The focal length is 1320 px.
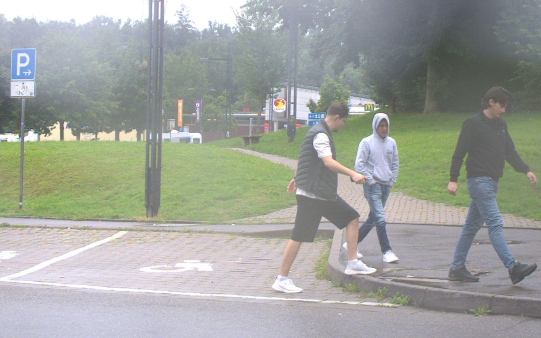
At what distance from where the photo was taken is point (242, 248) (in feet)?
59.6

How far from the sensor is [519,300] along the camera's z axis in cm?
1125

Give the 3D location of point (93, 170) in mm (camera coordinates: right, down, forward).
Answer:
(-3836, 26, 28556)

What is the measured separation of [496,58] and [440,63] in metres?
3.17

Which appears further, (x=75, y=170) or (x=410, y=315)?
(x=75, y=170)

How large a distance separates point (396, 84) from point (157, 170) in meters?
26.9

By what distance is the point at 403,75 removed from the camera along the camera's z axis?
5076 centimetres

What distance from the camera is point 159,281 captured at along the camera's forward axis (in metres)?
14.5

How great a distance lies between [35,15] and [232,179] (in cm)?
502

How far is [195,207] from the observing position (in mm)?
24244

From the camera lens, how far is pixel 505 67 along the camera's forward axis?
4935cm

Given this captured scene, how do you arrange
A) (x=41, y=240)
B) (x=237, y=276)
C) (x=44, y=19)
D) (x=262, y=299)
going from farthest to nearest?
1. (x=44, y=19)
2. (x=41, y=240)
3. (x=237, y=276)
4. (x=262, y=299)

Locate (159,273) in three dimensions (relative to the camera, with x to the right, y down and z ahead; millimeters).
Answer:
(-1297, 1210, 15446)

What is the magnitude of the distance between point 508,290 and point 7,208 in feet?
49.7

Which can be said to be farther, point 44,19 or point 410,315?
point 44,19

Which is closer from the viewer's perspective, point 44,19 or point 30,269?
point 30,269

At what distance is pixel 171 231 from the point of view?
2055cm

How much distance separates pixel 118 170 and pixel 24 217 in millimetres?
3999

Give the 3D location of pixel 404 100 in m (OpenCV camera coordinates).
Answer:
(5.46, -2.75, 53.71)

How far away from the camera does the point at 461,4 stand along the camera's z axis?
50.1 metres

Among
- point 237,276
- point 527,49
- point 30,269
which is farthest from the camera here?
point 527,49

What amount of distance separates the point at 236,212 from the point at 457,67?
24.2 m

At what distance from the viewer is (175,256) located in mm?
17196
